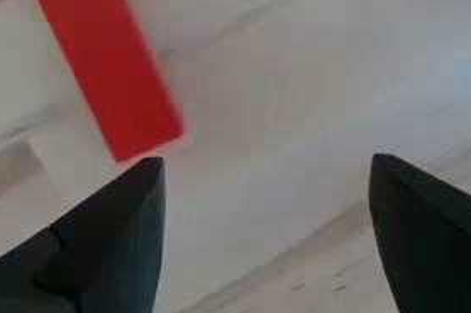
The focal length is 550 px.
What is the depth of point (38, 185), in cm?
19.0
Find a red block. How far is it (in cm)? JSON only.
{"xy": [97, 38], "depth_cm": 17.3}
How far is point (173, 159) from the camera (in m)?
0.192
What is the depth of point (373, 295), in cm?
20.3
